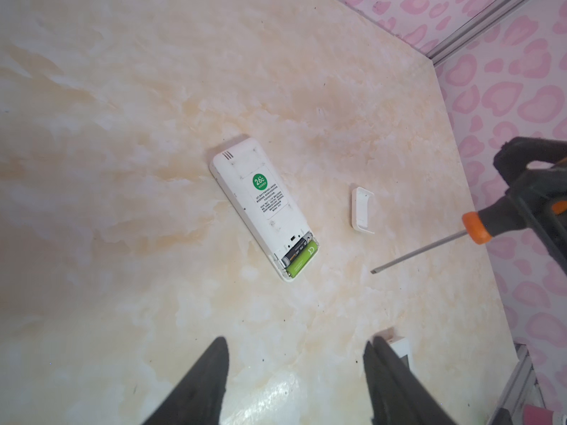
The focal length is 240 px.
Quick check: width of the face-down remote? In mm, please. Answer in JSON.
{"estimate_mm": 51}
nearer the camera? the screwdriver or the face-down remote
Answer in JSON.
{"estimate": "screwdriver"}
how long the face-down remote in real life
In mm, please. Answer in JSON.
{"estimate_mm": 124}
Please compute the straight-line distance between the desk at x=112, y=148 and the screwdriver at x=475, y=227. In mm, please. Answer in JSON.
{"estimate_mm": 247}
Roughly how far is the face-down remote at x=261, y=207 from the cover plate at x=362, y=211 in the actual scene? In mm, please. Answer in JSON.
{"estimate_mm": 160}
